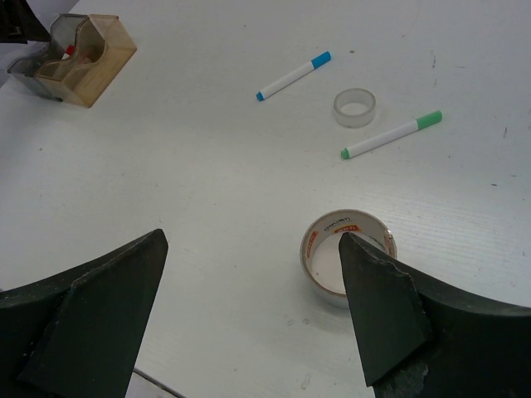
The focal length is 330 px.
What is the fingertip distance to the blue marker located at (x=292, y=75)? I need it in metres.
It's 0.376m.
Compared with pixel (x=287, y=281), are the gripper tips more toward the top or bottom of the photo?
The gripper tips are closer to the top edge than pixel (x=287, y=281).
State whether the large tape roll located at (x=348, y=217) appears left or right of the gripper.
Right, I think.
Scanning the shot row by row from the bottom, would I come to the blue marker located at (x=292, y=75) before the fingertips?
No.
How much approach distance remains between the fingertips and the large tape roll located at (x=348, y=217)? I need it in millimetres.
108mm from the fingertips.
